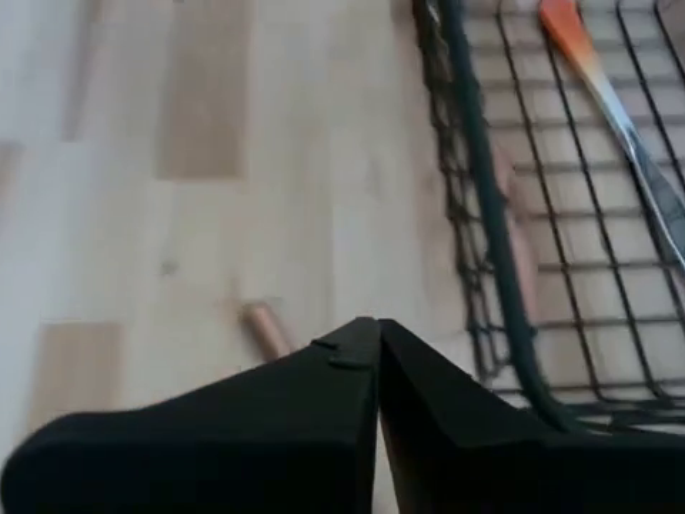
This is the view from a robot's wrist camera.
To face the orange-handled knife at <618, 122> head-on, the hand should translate 14.7 centimetres right and 3.8 centimetres up.
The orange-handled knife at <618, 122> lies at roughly 25.4 centimetres from the camera.
